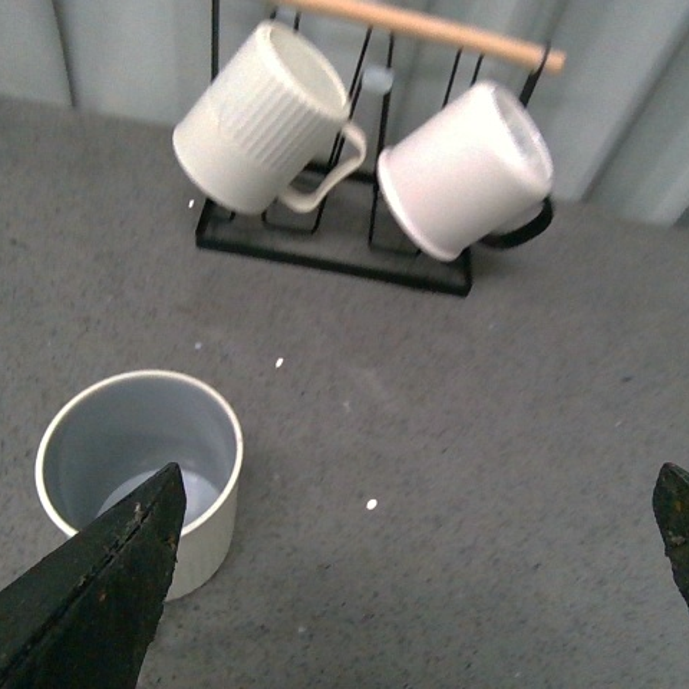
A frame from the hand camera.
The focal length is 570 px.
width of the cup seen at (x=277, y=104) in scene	11cm
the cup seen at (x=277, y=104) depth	34cm
